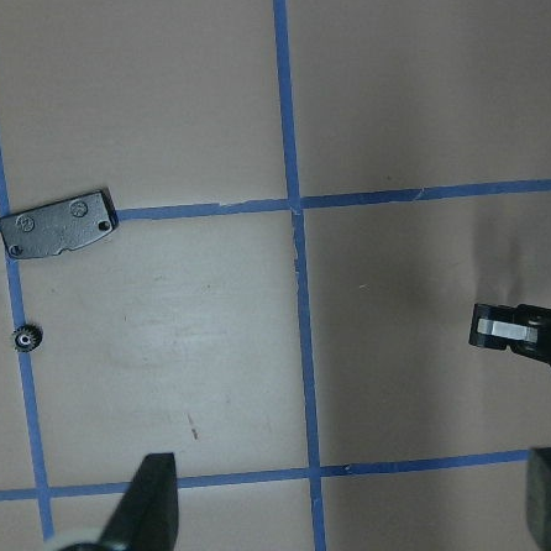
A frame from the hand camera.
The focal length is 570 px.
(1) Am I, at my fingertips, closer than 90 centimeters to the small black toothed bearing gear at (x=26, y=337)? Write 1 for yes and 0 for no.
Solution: 1
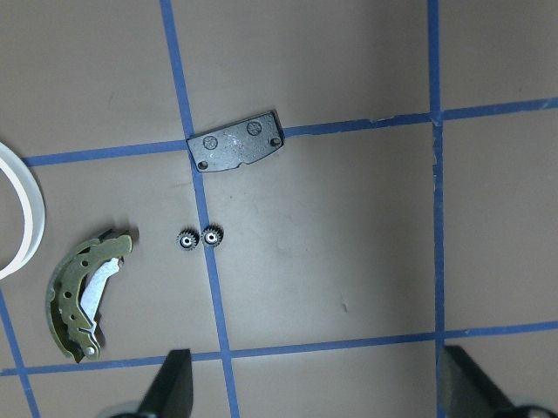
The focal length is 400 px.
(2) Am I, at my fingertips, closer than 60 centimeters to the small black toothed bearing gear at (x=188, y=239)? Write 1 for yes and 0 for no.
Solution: 1
